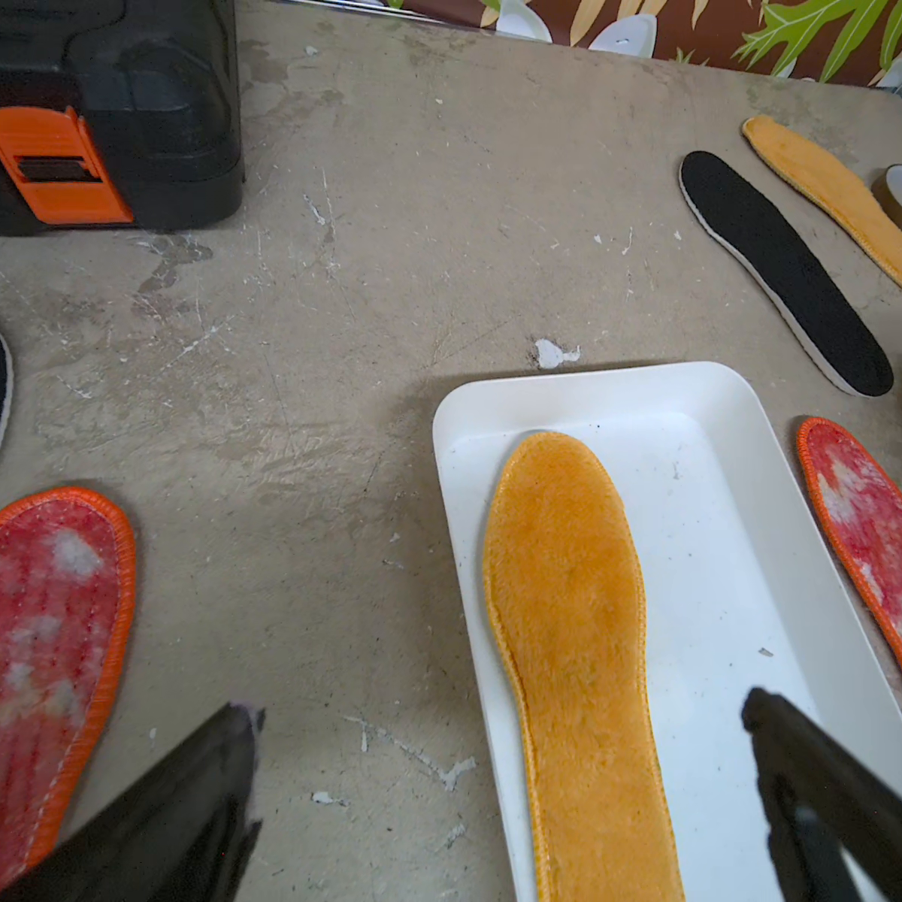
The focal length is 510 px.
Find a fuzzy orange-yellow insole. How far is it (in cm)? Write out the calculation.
Pixel: (560, 558)
Opposite edges: (510, 679), (644, 662)
Size in pixels = √((644 − 510)² + (679 − 662)²) = 135 px
Actual size ≈ 6.3 cm
Depth = focal length × actual size / size in pixels = 510 × 6.3 / 135 = 23.8 cm
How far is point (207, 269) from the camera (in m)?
0.282
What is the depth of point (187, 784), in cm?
7.5
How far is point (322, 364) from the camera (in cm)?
27.5
